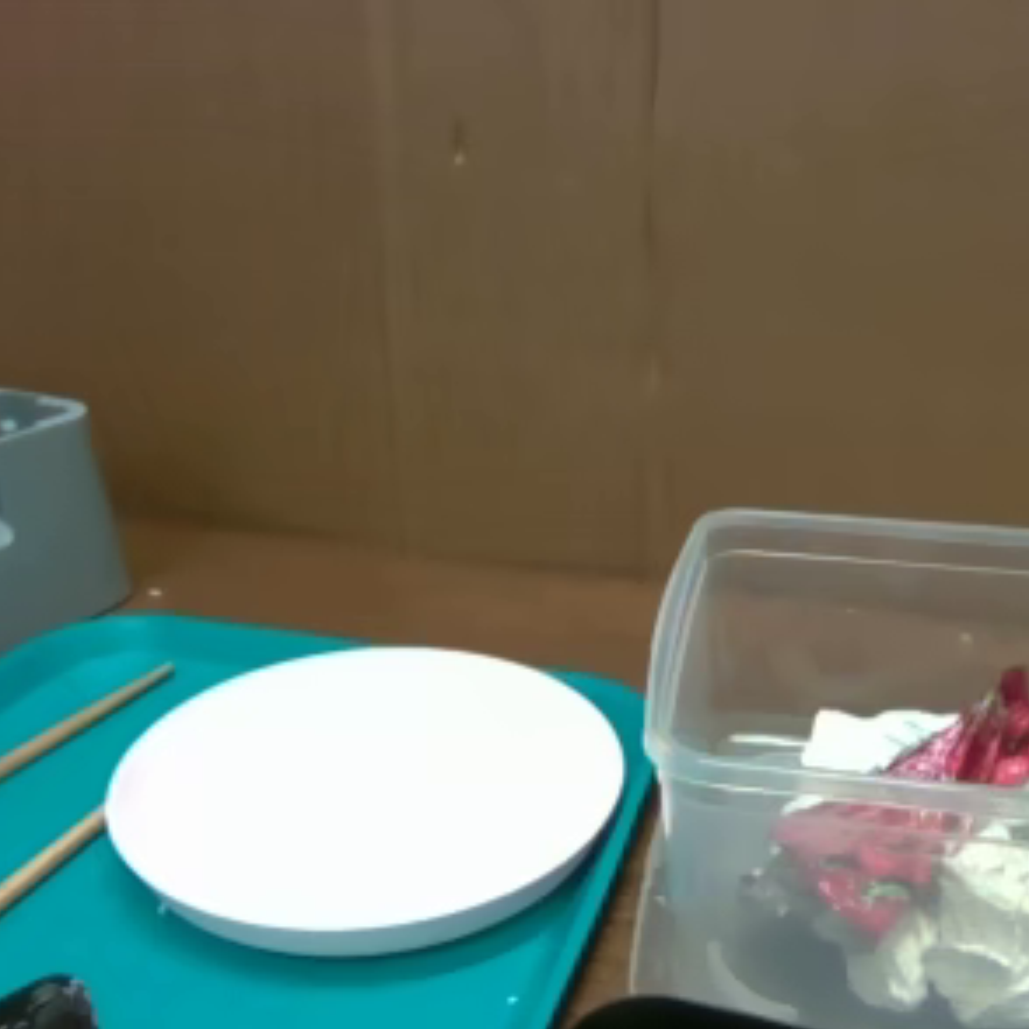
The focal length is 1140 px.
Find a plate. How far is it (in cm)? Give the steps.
Position in the image: (365, 792)
Opposite edges: (110, 801), (617, 801)
Apparent span = 617 - 110 = 507 px
Physical span ~ 17.8 cm
Distance = focal length * physical span / apparent span = 1140 * 17.8 / 507 = 40.0 cm
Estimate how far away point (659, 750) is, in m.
0.296
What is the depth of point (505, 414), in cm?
62.9
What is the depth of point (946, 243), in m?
0.536
